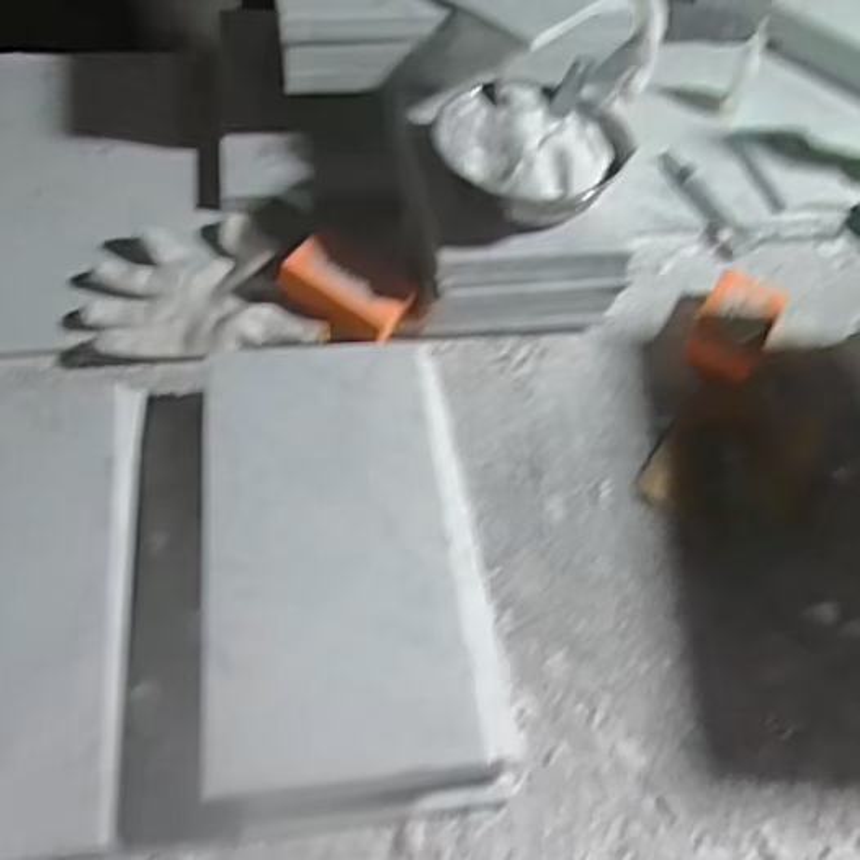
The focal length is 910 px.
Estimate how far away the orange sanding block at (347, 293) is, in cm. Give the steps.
Edge pixels: (282, 261), (395, 330)
Actual span: about 10.4 cm
Span in pixels = sqrt((395 - 282)^2 + (330 - 261)^2) = 132 px
Depth = focal length * actual span / span in pixels = 910 * 10.4 / 132 = 71.7 cm
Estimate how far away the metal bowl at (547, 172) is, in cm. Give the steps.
Edge pixels: (430, 150), (636, 148)
Actual span: about 16.1 cm
Span in pixels = sqrt((636 - 430)^2 + (150 - 148)^2) = 206 px
Depth = focal length * actual span / span in pixels = 910 * 16.1 / 206 = 71.1 cm
